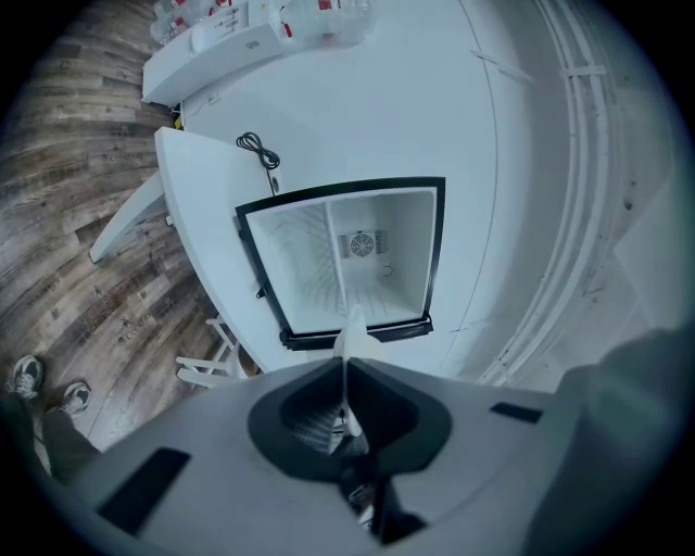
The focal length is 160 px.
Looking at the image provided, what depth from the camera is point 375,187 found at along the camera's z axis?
0.975 feet

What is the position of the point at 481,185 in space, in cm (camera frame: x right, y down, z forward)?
(93.9, -63.2, 85.6)

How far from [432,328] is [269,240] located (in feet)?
1.73

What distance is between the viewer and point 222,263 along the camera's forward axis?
0.928 feet

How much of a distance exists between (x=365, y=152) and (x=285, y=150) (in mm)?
425

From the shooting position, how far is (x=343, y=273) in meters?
0.63

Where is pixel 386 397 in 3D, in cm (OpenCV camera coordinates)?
(1.9, 5.9, 6.8)

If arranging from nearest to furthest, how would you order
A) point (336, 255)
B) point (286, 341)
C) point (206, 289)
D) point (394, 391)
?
point (394, 391)
point (206, 289)
point (336, 255)
point (286, 341)

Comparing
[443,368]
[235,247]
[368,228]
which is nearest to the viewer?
[235,247]

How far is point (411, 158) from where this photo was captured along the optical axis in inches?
30.43

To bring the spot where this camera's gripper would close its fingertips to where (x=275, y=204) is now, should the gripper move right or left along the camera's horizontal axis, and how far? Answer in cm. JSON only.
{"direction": "left", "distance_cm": 15.2}

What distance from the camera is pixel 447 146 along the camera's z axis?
2.423ft

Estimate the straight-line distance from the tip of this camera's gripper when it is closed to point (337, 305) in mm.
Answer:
463

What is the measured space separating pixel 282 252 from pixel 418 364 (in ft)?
7.31

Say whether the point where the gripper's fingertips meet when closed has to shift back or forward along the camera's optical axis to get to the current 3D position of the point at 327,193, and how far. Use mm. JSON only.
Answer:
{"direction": "forward", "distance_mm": 189}

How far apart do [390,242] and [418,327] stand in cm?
30.5

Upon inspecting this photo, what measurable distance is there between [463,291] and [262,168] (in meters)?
1.69

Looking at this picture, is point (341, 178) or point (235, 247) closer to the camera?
point (235, 247)

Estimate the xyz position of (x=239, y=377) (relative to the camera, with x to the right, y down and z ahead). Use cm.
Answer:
(-47.1, 44.9, 58.0)

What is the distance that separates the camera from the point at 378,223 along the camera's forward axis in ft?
1.76

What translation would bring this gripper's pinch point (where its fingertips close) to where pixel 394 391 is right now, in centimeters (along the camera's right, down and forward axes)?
(1.4, -0.2, -4.7)

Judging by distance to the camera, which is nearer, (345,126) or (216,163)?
(216,163)

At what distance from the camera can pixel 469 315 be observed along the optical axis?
149.2 cm

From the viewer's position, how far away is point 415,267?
46.5cm

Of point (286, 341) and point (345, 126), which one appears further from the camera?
point (345, 126)

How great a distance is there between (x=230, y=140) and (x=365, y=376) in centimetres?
68.2

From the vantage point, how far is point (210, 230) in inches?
9.93
